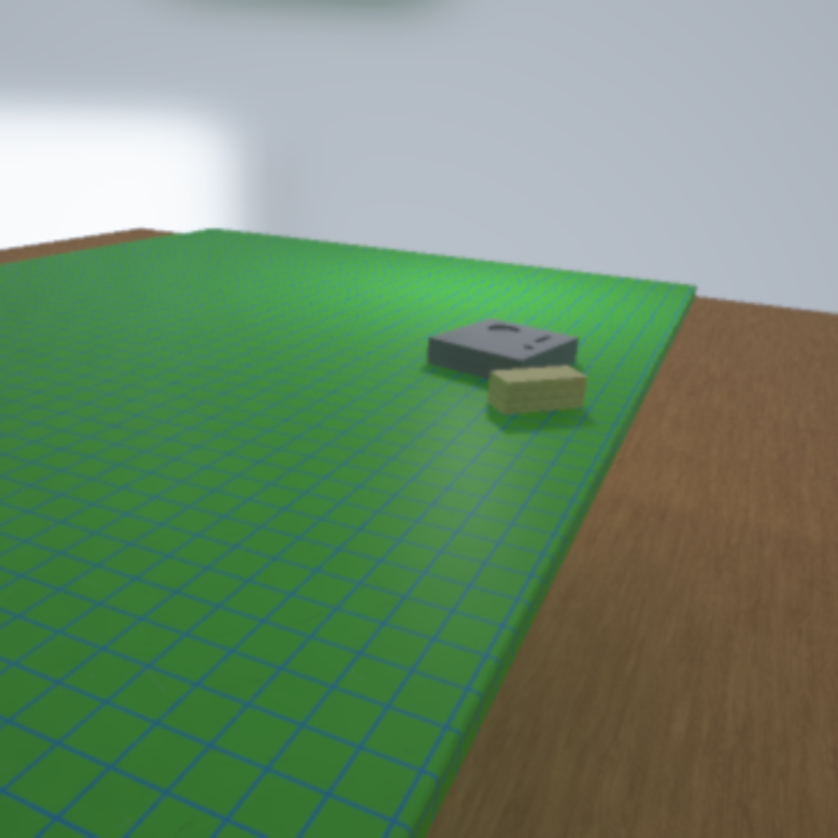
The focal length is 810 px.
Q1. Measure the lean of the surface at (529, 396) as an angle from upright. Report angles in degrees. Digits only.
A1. 0

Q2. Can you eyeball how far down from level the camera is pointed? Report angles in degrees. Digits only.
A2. 21

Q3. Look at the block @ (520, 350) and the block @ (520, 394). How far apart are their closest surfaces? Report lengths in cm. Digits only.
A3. 4

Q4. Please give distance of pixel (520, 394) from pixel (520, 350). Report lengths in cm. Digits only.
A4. 13

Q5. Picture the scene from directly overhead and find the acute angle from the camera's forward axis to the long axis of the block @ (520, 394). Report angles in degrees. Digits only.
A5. 67

